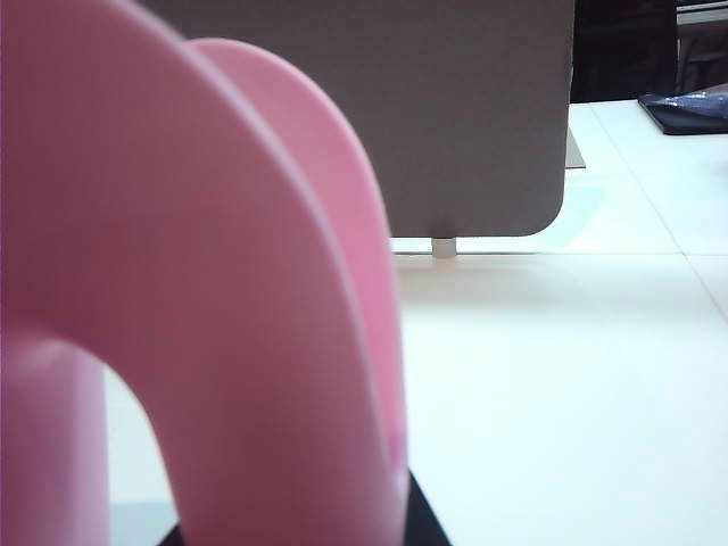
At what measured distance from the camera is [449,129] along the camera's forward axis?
42.8 centimetres

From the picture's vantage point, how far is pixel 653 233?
0.488 meters

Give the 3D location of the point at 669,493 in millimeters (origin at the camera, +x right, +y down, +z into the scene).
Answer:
(137, 102, 238)

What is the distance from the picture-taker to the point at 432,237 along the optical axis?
482 millimetres

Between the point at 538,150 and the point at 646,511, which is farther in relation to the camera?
the point at 538,150

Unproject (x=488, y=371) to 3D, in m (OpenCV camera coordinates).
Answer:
(0.076, 0.064, 0.333)

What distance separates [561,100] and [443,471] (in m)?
0.293

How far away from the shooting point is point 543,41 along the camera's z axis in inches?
15.06

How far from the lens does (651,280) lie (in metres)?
0.413

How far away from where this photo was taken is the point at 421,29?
15.52 inches

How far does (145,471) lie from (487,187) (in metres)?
0.332

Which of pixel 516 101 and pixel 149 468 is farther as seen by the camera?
pixel 516 101

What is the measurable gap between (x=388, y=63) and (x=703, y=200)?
373 millimetres

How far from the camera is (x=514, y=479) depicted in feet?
0.836

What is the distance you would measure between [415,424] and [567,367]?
106 millimetres

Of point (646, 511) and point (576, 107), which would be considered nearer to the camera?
point (646, 511)

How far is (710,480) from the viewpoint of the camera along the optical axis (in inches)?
9.51
